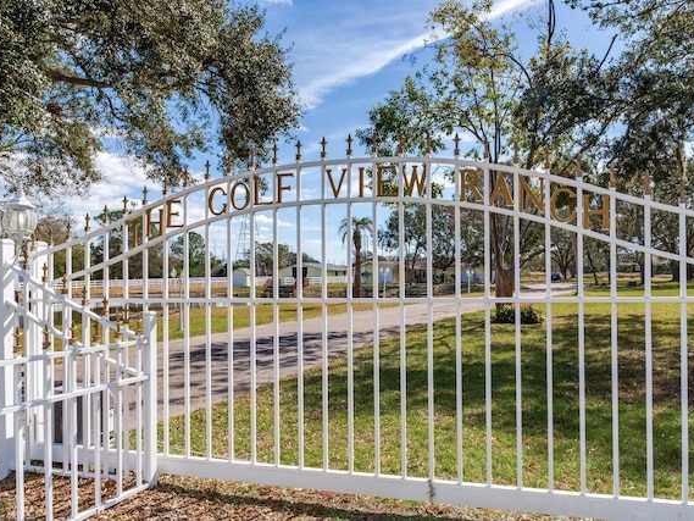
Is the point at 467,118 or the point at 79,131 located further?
the point at 467,118

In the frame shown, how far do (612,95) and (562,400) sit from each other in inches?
226

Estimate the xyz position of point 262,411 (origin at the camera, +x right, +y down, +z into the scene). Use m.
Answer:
(-1.15, 2.08, 7.23)

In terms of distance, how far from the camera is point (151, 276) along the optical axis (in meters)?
34.1

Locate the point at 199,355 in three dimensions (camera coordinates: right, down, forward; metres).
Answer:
(-3.24, 2.09, 11.59)

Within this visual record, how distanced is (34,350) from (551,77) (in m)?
9.52

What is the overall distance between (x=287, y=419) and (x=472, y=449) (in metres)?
2.44

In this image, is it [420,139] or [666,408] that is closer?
[666,408]

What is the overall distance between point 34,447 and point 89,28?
678cm

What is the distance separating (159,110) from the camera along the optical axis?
373 inches

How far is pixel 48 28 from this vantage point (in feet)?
25.8

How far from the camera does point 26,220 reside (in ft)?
14.4

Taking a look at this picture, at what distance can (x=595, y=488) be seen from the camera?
14.3 feet

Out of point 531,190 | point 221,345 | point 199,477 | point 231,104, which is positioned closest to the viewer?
point 531,190

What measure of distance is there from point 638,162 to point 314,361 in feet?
24.6

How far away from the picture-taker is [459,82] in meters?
13.7

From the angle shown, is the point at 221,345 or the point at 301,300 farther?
the point at 221,345

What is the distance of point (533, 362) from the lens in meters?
9.60

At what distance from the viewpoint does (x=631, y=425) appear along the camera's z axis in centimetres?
614

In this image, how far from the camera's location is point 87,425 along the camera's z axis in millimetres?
3991

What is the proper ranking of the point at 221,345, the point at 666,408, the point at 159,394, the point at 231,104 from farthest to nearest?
the point at 221,345 > the point at 231,104 > the point at 159,394 > the point at 666,408

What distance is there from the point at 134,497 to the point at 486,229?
11.0ft

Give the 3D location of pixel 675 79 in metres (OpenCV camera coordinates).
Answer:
(5.73, -3.15, 9.07)
